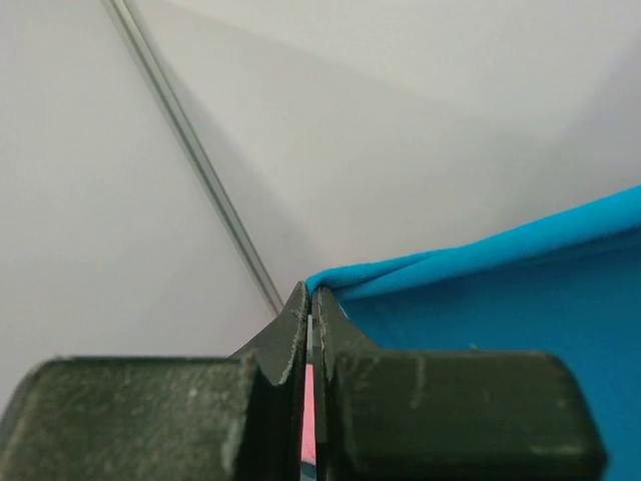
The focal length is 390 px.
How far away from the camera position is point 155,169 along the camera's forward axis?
665mm

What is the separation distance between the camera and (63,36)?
0.575 metres

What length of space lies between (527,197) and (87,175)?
77.3cm

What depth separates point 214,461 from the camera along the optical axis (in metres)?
0.029

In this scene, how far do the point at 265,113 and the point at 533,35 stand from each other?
473 mm

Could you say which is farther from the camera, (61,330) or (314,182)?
(314,182)

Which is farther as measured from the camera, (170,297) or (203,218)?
(203,218)

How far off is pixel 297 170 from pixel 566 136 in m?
0.503

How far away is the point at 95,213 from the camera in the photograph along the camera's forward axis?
1.817ft

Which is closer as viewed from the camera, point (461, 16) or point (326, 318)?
point (326, 318)

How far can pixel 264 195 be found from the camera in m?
0.797

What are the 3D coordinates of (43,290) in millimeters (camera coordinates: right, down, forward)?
(-353, 60, 494)

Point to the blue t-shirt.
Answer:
(501, 291)

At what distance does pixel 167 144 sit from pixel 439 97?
49.4 cm

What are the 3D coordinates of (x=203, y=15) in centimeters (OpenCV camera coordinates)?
(-19.8, -38.3, 65.7)

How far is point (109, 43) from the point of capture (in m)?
0.648

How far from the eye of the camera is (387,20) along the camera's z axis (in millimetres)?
648

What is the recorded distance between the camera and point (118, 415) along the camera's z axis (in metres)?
0.031
